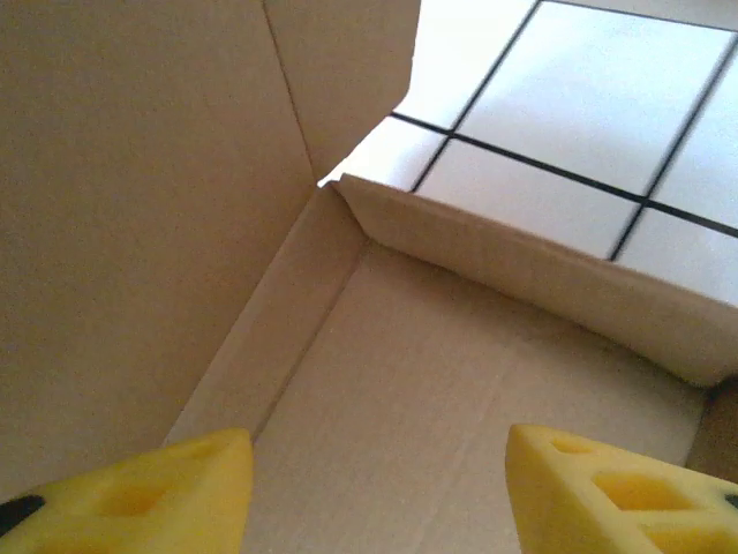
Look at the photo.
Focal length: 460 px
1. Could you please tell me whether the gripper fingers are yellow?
Yes, the gripper fingers are yellow.
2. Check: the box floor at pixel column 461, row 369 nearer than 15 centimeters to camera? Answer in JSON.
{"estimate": false}
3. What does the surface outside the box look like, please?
It is a surface of white tiles with dark lines between them.
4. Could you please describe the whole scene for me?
The camera looks down into an empty-looking brown cardboard box with a low edge on the far side and a taller panel on the left. Two yellow gripper fingers reach in from the bottom corners. Beyond the box, there are white tiles separated by dark lines.
